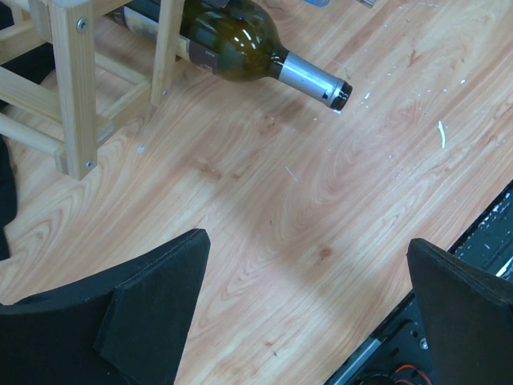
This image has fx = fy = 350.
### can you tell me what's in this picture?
A wine bottle lies by a light wooden rack on a wood-grain surface, with two dark gripper fingers at the bottom and some black equipment in the lower right corner.

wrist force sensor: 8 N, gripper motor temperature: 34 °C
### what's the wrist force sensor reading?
8 N

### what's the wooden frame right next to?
The wooden frame is right next to a dark glass bottle with a silver neck.

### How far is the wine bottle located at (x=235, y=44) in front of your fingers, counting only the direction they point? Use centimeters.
20.9 centimetres

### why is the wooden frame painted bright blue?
it isn't blue, it's plain light wood

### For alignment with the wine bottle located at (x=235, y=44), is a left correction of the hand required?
Yes

